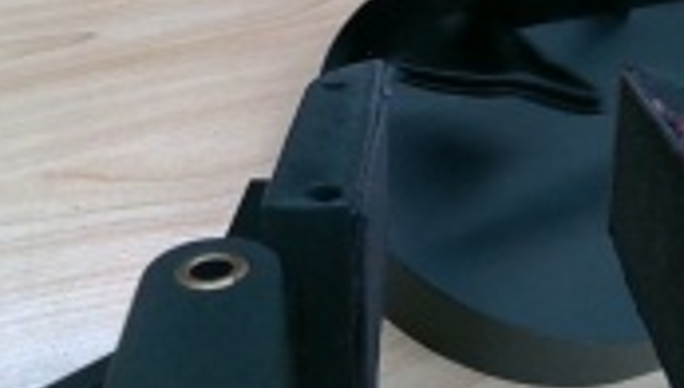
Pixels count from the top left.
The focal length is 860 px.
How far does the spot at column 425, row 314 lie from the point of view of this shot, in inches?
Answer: 9.5 in.
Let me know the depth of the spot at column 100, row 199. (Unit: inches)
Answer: 10.7 in.
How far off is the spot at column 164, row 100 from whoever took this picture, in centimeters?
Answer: 29.6 cm.
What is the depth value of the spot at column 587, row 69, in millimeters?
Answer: 323 mm.
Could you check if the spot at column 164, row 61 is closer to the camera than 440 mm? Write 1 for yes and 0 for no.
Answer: 1
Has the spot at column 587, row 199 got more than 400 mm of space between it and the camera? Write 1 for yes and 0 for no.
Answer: 0
